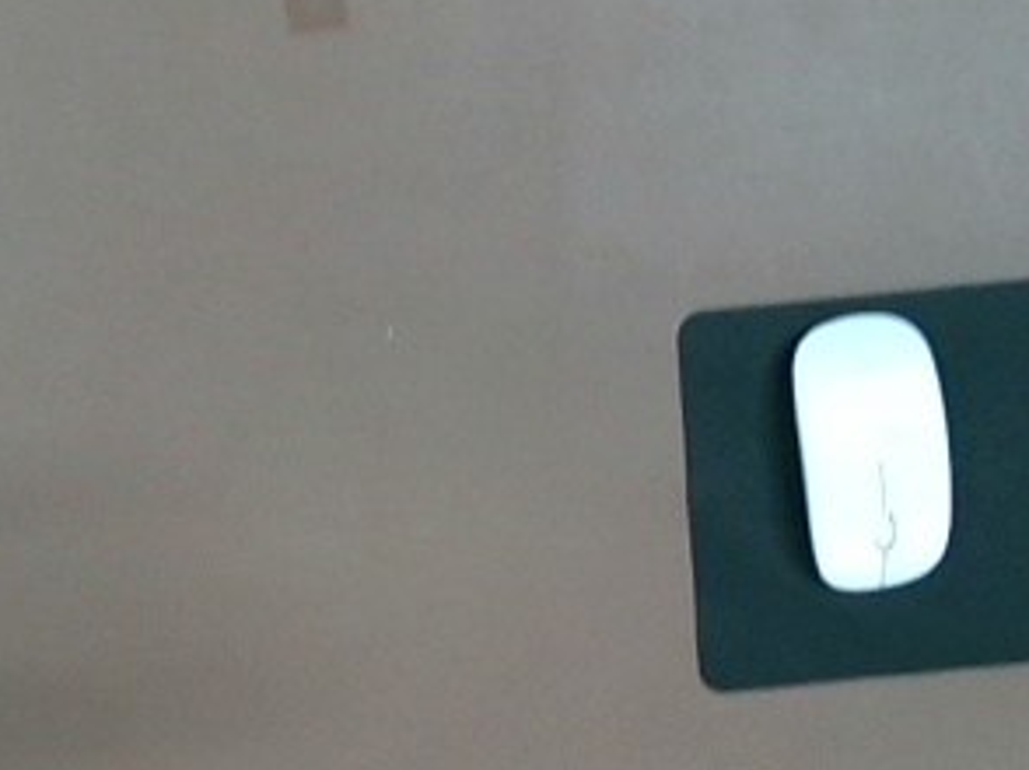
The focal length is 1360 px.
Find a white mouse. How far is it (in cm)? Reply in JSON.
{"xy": [869, 393], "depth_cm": 54.1}
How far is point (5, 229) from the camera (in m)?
0.543
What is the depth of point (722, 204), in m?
0.542
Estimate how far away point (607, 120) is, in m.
0.536
